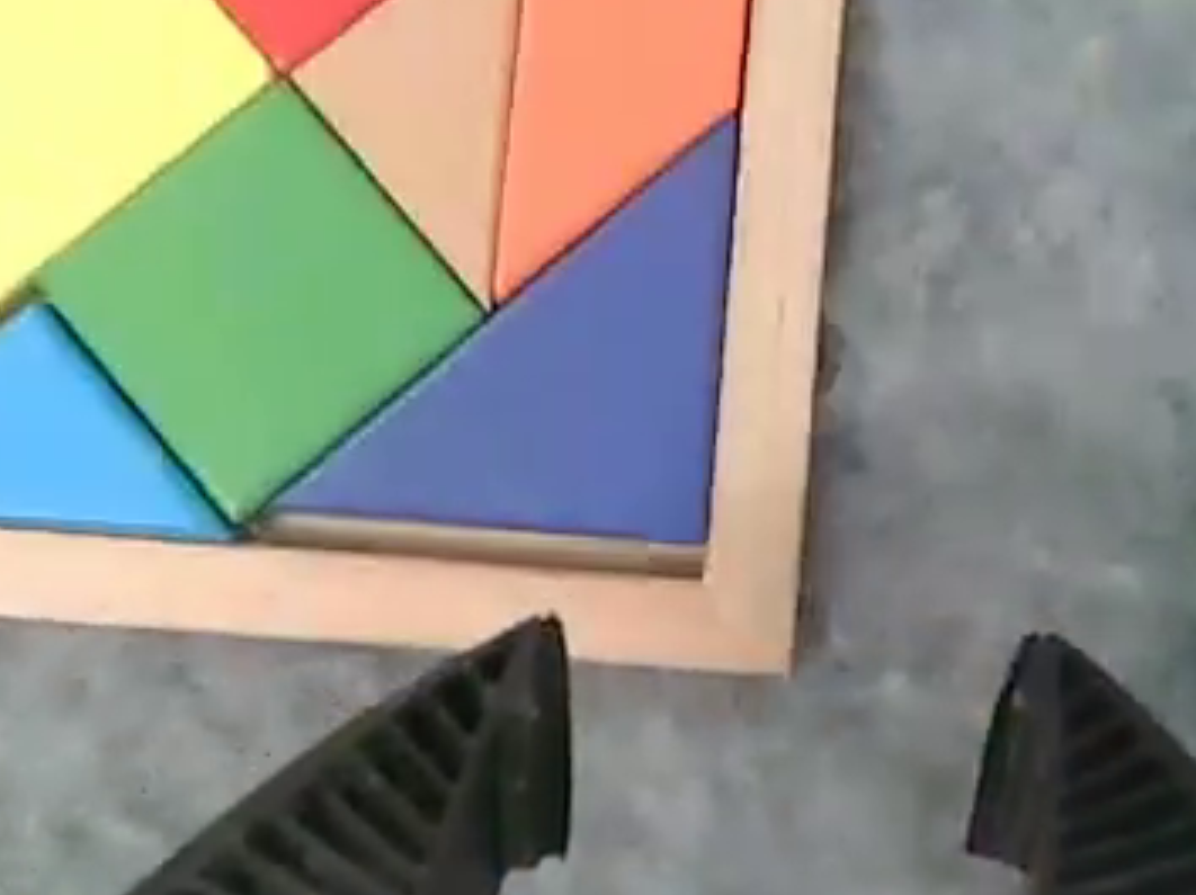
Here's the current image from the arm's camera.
Shifting the mid-sized dark-blue triangle at (565, 369) which way, right or left in the camera view, would widen the horizontal gap between it and the green square?
right
Relative to the green square, is the camera's pointing error a rightward one?
yes
If the light-blue triangle at (25, 450) were exchanged with the small tan triangle at (430, 79), would the light-blue triangle at (25, 450) have to travel rightward in the camera's view?
yes
In standard image pixel coordinates, would the check x(the light-blue triangle at (25, 450)) < x(the small tan triangle at (430, 79)) pass?
yes
